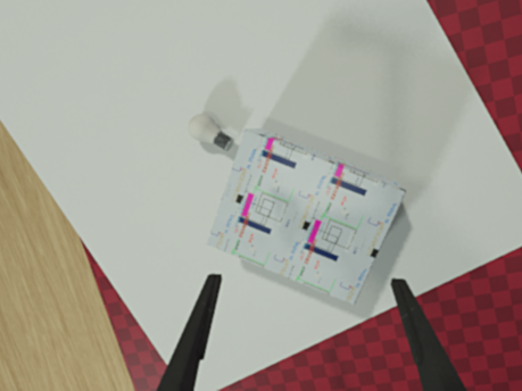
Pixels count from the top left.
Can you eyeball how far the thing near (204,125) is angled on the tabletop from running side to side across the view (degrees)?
30°
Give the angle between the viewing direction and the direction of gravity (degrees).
17°
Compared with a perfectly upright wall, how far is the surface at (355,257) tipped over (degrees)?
90°
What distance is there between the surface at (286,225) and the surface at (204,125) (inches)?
4.4 inches
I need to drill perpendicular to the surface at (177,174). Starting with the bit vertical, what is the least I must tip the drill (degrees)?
0°
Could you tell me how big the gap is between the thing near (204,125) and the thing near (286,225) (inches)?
0.7 inches
